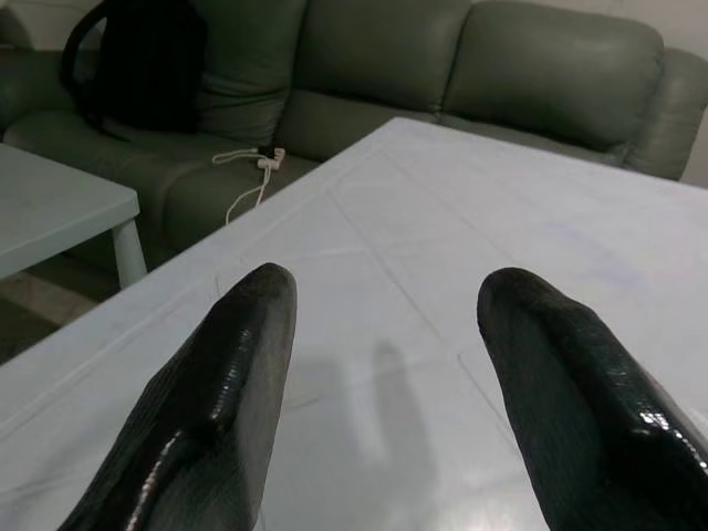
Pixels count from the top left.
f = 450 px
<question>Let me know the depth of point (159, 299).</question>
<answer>0.227 meters.</answer>
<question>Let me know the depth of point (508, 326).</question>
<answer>0.088 meters.</answer>
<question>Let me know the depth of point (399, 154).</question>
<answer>0.529 meters.</answer>
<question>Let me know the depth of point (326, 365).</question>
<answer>0.208 meters.</answer>
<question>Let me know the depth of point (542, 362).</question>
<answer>0.073 meters.</answer>
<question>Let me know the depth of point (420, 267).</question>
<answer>0.301 meters.</answer>
